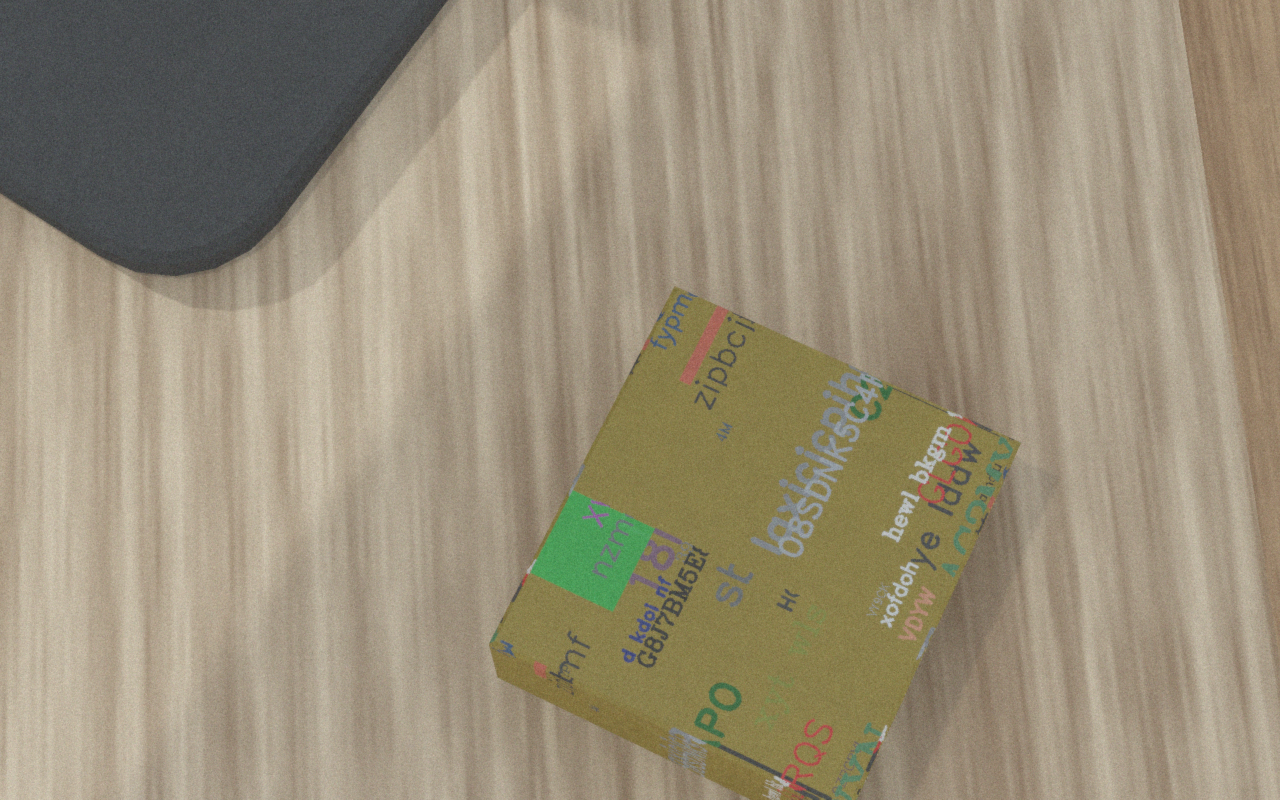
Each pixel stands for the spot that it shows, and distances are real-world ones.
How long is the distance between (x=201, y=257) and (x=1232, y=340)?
0.76 metres

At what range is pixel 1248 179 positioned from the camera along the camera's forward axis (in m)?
1.19

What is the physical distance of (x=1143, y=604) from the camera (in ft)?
1.59

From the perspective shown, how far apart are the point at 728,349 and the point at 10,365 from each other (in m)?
0.14

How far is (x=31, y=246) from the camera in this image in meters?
0.51

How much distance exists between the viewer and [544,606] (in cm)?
45.4

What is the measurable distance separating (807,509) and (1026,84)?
0.376 feet

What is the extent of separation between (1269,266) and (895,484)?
0.76 metres

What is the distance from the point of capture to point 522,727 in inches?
18.76

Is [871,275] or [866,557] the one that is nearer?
[866,557]

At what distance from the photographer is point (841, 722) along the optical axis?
0.45m

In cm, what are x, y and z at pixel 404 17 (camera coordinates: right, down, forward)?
(-4.8, -7.8, 51.4)

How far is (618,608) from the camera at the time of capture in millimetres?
454

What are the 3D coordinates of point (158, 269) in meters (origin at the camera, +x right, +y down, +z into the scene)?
(-0.096, -0.026, 0.502)

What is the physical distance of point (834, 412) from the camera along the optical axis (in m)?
0.47

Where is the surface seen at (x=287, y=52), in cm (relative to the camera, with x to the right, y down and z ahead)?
(-7.1, -7.0, 51.2)

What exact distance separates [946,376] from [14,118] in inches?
7.62

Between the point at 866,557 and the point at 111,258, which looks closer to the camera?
the point at 866,557

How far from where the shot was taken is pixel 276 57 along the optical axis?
51.1cm

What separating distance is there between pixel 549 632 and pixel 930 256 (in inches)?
4.58
